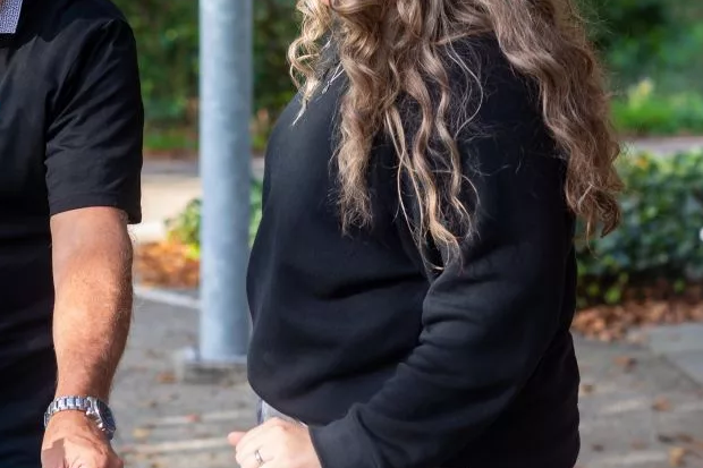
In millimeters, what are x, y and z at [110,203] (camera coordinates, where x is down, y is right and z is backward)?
(-48, -380, -2776)

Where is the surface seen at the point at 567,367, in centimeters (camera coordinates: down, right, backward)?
(17, 27, -226)

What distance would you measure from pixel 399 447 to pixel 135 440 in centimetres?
487

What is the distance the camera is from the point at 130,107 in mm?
2889

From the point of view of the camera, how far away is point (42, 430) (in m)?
3.04

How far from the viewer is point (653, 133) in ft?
80.3

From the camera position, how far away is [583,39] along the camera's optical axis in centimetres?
215

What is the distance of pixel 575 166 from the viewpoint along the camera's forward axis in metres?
2.03

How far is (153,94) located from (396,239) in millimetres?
17883

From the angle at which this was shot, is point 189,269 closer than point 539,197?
No

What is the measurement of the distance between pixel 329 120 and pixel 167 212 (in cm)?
1166

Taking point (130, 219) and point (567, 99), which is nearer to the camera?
point (567, 99)

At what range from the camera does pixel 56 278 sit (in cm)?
276

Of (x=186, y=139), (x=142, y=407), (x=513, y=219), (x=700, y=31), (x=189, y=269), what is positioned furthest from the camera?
(x=700, y=31)

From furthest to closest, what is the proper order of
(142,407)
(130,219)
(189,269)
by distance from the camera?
(189,269)
(142,407)
(130,219)

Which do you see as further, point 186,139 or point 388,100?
point 186,139

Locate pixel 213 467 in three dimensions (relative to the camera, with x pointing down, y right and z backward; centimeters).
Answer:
(85, -50, -642)

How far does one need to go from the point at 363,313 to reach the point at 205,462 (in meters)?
4.45

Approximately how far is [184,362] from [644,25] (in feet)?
47.5

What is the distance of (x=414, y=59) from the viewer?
201 centimetres

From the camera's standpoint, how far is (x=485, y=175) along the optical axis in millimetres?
1975

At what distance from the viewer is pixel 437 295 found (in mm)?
1999

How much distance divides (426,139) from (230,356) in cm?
592
